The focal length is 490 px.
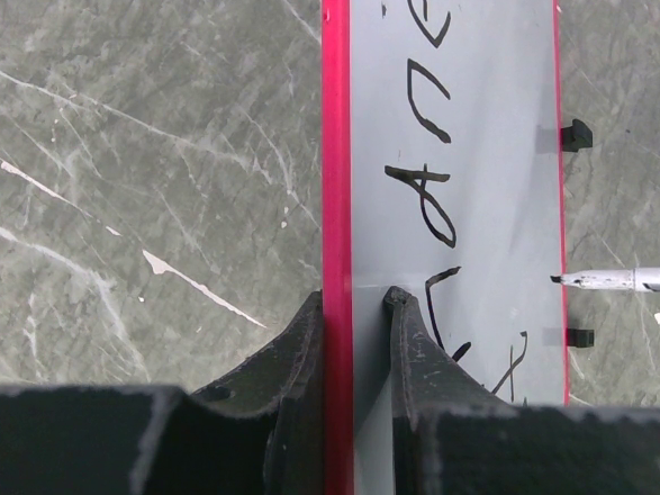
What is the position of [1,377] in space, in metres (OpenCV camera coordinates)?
(-0.217, 0.087, 0.348)

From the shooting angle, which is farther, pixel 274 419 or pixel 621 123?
pixel 621 123

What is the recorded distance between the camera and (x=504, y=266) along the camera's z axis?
0.225 m

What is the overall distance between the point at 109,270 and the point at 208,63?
16.2cm

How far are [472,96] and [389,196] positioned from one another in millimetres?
88

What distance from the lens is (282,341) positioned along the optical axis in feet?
0.350

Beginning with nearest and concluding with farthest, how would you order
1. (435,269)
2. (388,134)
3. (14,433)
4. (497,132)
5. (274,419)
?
(14,433), (274,419), (388,134), (435,269), (497,132)

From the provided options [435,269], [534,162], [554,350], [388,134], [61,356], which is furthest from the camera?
[61,356]

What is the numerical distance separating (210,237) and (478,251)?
21.5 cm

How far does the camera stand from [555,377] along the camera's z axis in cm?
30.7

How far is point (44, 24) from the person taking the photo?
1.188 feet

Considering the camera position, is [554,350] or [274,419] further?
[554,350]

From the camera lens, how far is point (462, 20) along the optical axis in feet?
0.636

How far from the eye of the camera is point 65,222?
1.163 feet

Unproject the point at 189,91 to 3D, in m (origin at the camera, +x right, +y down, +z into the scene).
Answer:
(-0.099, -0.112, 0.361)

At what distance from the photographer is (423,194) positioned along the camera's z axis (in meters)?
0.159

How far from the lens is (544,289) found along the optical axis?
28.7 cm

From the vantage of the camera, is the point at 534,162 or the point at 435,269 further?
the point at 534,162

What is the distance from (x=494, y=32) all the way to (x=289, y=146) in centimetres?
17.5

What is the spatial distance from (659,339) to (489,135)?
0.886 feet

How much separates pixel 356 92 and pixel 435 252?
2.48 inches

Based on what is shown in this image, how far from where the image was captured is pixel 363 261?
12.8 cm

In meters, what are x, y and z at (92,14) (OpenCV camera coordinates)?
(-0.167, -0.165, 0.363)
